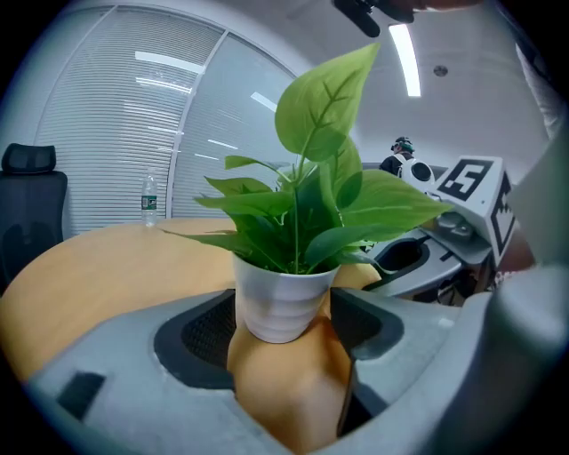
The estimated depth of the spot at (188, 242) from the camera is 348 millimetres.
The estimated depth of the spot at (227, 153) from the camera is 863 millimetres.
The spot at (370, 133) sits 2499 millimetres from the camera.
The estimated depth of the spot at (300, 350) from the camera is 116 millimetres.
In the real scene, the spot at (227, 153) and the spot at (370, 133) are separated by 3350 millimetres, point to point.
